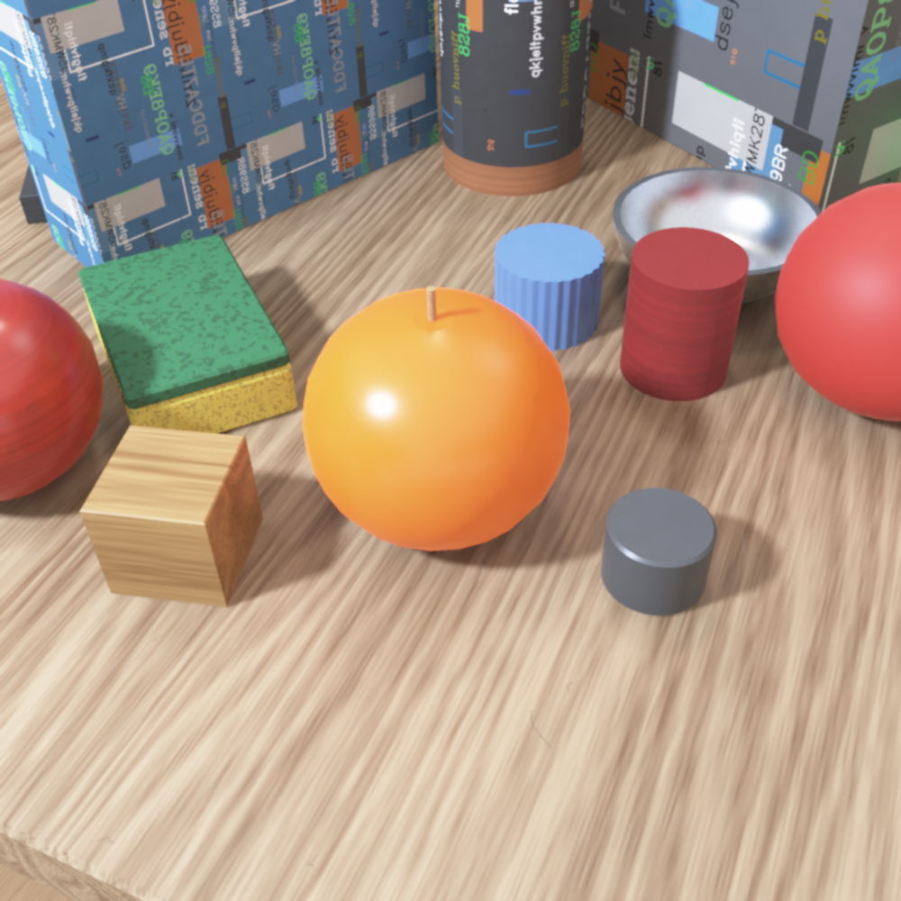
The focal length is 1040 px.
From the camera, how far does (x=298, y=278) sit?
442mm

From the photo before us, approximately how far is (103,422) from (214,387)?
0.050m

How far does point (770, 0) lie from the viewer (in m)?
0.438

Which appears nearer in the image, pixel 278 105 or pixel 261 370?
pixel 261 370

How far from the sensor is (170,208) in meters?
0.441

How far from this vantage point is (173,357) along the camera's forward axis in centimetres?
35.9

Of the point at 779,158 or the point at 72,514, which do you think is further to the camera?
the point at 779,158

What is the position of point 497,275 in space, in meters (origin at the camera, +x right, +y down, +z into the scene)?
(0.018, -0.067, 0.395)

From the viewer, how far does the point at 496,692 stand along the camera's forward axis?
0.289 meters

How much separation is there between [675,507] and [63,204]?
0.287m

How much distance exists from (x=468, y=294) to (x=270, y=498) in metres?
0.098

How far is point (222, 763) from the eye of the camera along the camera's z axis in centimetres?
27.4

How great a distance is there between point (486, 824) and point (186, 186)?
29.9 cm

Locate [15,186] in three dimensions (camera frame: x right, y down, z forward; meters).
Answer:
(-0.212, -0.129, 0.507)

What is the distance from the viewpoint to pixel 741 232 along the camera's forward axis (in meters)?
0.447

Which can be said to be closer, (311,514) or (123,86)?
(311,514)

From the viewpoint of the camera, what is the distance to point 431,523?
0.952 ft
